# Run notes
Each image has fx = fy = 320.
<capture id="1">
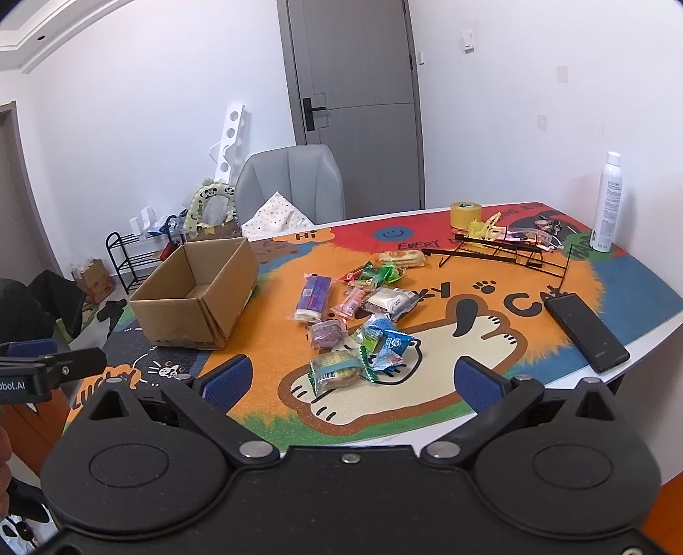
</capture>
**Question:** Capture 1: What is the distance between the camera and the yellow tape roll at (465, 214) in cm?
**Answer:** 71.2

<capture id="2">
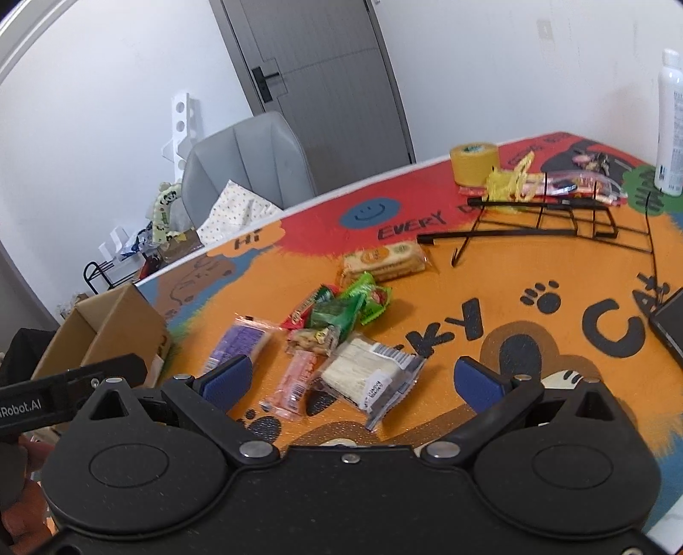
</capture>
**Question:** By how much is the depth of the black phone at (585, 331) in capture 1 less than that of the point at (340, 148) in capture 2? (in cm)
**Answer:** 151.4

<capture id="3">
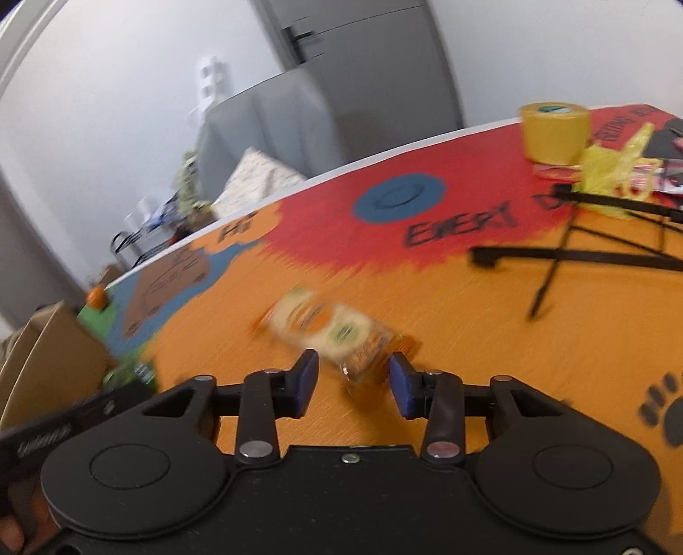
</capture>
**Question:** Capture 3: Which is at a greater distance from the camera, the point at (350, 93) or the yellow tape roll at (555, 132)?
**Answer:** point at (350, 93)

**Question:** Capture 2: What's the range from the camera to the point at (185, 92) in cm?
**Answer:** 144.5

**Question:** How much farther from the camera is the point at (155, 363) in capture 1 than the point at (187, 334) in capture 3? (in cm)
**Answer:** 17.0

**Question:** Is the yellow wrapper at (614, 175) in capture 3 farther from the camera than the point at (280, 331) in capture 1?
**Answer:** Nope

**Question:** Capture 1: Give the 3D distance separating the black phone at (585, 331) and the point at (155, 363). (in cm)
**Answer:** 67.4

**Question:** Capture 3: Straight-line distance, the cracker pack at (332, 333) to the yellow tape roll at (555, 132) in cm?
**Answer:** 27.4

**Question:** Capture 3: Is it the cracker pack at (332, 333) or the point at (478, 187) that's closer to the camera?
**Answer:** cracker pack at (332, 333)

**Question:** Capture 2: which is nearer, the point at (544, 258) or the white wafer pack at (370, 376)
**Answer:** white wafer pack at (370, 376)

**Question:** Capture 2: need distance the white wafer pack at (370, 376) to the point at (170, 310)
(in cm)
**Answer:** 37.1

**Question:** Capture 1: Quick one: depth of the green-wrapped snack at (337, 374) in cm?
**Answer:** 37.6

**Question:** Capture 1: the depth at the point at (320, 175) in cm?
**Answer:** 127.4

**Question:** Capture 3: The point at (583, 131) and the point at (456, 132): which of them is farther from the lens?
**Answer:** point at (456, 132)

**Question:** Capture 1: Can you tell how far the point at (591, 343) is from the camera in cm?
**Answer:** 35.3

